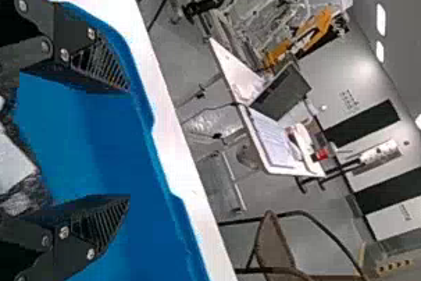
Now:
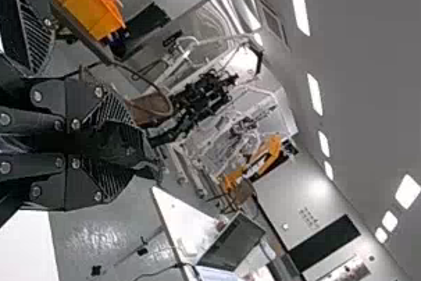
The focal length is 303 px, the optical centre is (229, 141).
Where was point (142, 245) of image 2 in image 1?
[200, 91]
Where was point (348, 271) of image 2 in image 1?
[379, 153]
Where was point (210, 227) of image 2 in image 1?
[258, 83]
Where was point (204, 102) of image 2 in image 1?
out of view
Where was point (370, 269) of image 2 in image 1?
[402, 152]
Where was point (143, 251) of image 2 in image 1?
[202, 95]
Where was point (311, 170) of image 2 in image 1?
[360, 51]
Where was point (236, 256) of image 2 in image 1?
[282, 107]
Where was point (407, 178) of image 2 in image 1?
out of view
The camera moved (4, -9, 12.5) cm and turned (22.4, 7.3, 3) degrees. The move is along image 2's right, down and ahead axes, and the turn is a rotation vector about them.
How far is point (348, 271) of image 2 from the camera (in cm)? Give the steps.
Match in image 1: (379, 153)
Lens distortion: small
Corrected for the turn = (379, 153) rotated by (-22.4, -7.3, -3) degrees = (348, 268)
Disparity in y = 268 − 271 = -3 px, too small to triangulate
Depth by eye ≈ 825.7 cm
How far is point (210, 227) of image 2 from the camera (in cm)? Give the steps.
Match in image 1: (258, 83)
Lens distortion: small
Corrected for the turn = (258, 83) rotated by (-22.4, -7.3, -3) degrees = (219, 203)
Disparity in y = 203 − 227 = -24 px
Pixels from centre = 203 − 141 = 62 px
Depth = (focal length × move down − pixels from centre × move ahead) / disparity = (303 × (-9) − 62 × 12.5) / (-24) = (-2727 − 775) / (-24) = -3502 / (-24) = 145.9 cm
